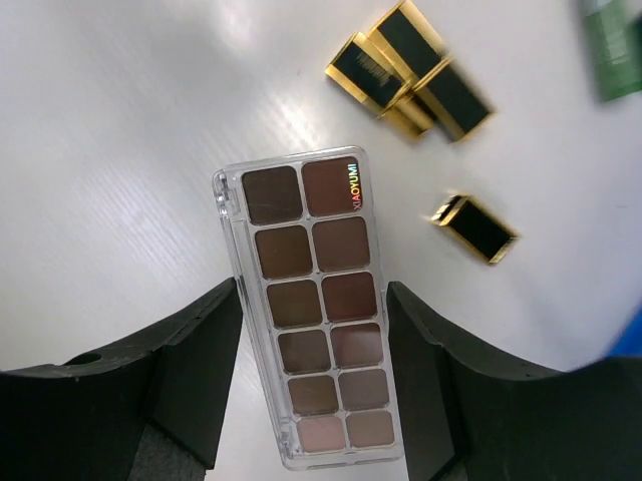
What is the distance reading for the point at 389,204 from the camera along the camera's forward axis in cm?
22.7

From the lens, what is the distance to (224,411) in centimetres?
11.8

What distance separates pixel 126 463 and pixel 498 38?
0.795 feet

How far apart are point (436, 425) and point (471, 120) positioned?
0.17 meters

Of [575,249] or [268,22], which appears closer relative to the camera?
[268,22]

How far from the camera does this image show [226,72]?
214 millimetres

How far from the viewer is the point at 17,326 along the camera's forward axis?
0.24 metres

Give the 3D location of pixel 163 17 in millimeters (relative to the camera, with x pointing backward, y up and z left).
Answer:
(-208, 118, 89)

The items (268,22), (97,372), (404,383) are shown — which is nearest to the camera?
(97,372)

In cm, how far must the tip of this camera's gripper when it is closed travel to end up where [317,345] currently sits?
2.1

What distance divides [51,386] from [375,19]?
219 mm

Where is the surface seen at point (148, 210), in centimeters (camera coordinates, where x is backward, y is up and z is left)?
(-22.6, 1.5, 10.4)

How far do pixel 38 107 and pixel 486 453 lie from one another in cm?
26.4

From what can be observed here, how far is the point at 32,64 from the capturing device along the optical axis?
21.2 centimetres

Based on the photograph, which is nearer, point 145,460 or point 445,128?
point 145,460

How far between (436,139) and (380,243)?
2.61 inches

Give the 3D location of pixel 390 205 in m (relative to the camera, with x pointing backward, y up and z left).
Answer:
(-0.227, 0.018, -0.035)

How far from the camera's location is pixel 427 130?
220 millimetres

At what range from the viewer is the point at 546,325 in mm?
240

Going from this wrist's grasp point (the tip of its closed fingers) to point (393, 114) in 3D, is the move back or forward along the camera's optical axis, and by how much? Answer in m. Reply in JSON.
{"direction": "forward", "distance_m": 0.055}

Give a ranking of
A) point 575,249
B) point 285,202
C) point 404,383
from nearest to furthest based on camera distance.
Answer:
1. point 404,383
2. point 285,202
3. point 575,249

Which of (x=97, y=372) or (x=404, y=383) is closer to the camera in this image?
(x=97, y=372)

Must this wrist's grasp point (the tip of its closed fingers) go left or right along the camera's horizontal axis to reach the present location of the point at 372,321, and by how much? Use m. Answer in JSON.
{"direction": "right", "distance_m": 0.021}

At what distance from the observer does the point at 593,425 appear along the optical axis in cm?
3.6

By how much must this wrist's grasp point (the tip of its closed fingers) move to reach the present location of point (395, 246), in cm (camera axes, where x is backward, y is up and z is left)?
(-8.2, 1.4, -4.4)

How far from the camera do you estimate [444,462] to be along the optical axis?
0.07m

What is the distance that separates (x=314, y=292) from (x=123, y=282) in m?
0.15
